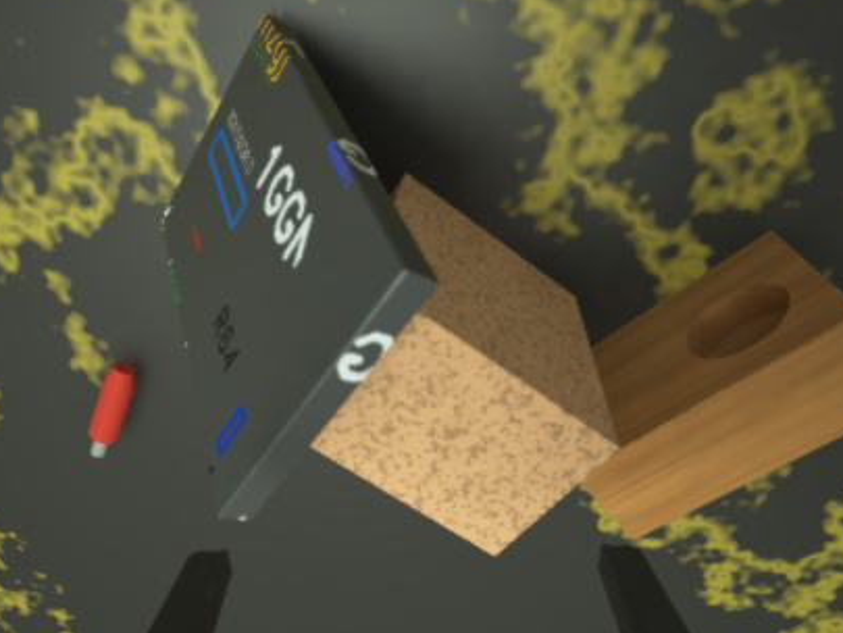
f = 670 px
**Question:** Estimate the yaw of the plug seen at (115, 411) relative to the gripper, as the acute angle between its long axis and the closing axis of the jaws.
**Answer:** 62°

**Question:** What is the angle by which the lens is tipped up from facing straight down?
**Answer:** 26°

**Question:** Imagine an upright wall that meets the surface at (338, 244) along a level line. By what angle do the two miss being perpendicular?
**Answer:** 59°

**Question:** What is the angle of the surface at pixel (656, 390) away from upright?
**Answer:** 0°

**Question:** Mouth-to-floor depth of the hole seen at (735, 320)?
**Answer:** 11mm

